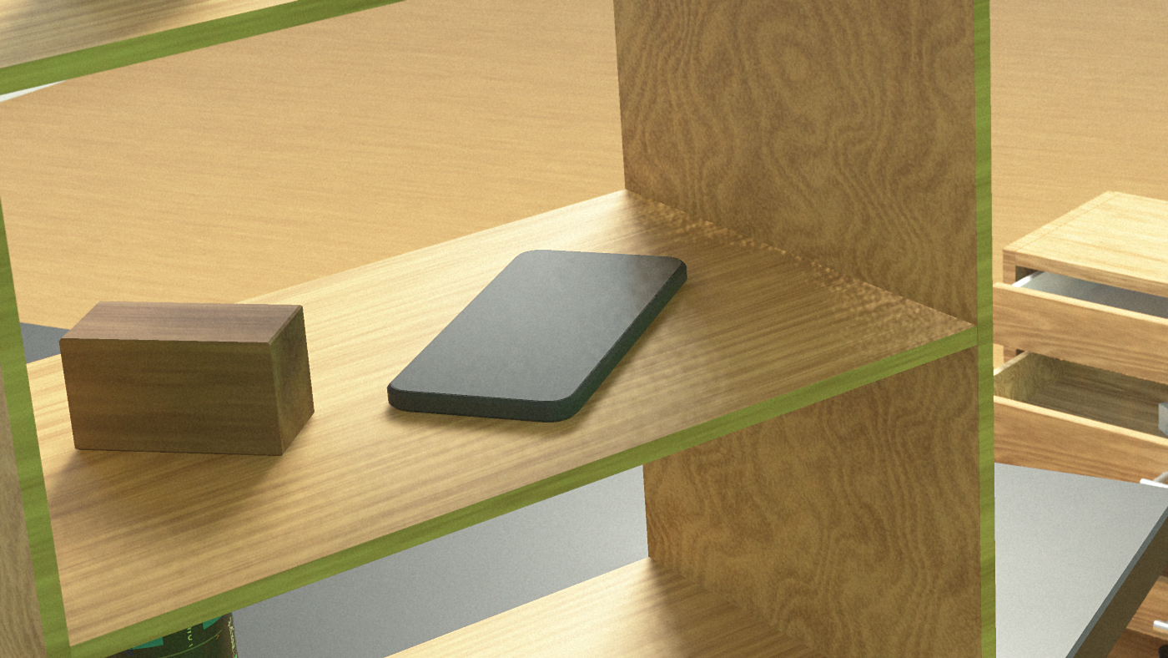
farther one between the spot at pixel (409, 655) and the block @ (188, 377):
spot at pixel (409, 655)
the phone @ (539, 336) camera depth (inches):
39.7
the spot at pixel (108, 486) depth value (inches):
36.5
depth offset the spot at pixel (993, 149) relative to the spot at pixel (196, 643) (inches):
133.9
